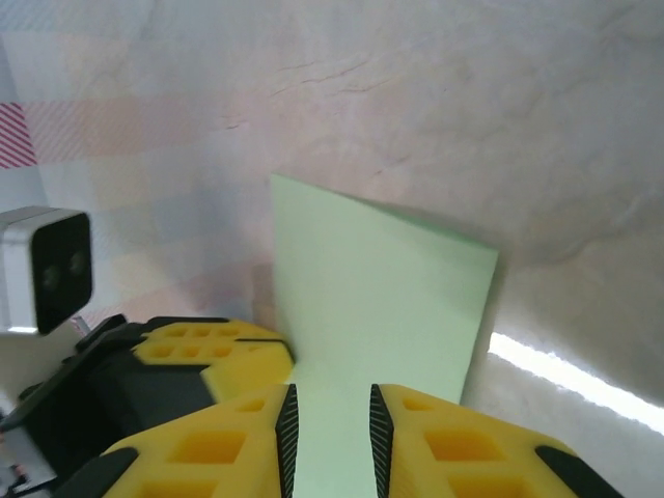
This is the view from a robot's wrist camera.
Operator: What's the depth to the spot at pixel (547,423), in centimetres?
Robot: 10.3
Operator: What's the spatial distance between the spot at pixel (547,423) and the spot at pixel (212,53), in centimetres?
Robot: 17.4
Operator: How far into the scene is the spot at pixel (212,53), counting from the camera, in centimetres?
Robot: 16.7
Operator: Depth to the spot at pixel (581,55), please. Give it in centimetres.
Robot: 7.6
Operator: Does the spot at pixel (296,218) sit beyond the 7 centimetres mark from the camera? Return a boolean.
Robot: True
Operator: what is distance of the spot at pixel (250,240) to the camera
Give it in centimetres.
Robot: 18.5
